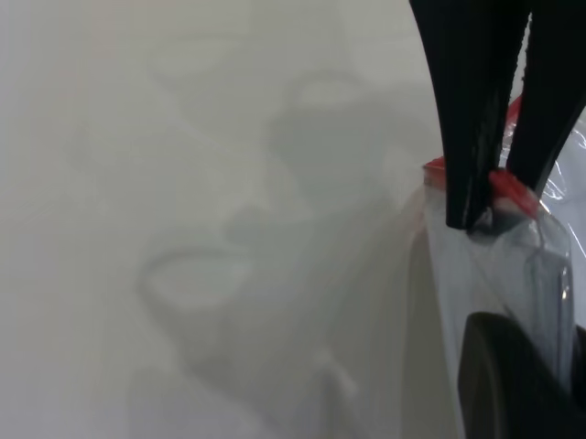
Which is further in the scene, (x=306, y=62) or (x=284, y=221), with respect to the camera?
(x=306, y=62)

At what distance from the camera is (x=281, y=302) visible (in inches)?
9.16

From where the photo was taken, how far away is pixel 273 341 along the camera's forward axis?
0.730ft

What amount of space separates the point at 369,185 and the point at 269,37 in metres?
0.127

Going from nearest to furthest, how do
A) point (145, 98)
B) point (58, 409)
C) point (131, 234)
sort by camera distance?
point (58, 409) < point (131, 234) < point (145, 98)

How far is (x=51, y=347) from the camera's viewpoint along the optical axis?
0.704 feet

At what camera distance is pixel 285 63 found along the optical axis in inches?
12.88

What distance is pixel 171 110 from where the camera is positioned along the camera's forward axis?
0.297 metres

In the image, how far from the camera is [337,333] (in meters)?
0.226

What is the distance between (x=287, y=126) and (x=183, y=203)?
0.073 meters

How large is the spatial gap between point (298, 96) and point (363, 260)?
111 millimetres

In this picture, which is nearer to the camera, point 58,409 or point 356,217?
point 58,409

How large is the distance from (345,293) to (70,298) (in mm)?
112

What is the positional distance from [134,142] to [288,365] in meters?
0.140

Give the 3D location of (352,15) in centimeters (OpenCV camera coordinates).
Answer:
(3.4, -13.5, 35.9)

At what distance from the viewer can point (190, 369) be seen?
0.214 metres

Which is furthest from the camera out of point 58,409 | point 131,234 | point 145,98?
point 145,98

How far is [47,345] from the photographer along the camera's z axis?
0.215 metres

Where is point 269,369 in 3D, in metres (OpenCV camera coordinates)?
(-0.011, 0.055, 0.216)

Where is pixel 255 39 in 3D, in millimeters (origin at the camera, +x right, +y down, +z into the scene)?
(-27, -112, 339)

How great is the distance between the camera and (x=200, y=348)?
219 millimetres

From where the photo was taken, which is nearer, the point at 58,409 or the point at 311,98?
the point at 58,409

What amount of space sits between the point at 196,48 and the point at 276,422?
223 millimetres
